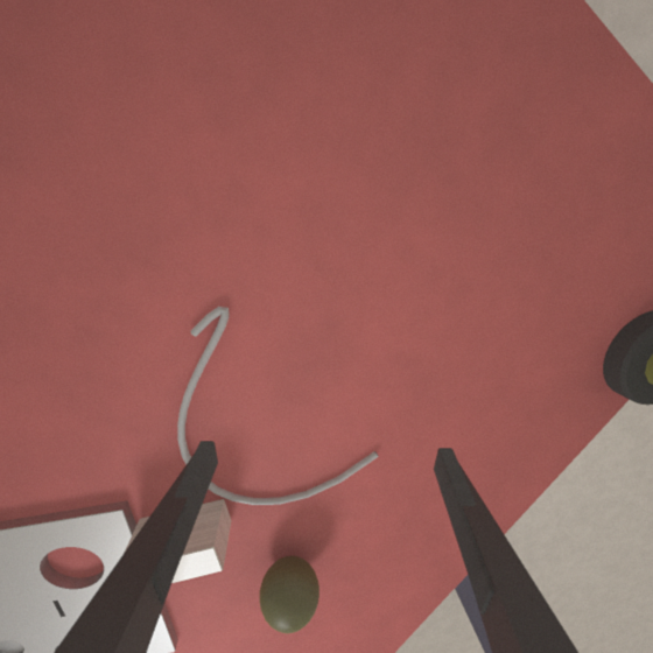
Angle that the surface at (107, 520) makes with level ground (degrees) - 0°
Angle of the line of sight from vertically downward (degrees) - 20°
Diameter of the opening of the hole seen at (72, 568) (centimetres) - 5.2 centimetres
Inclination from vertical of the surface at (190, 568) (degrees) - 90°
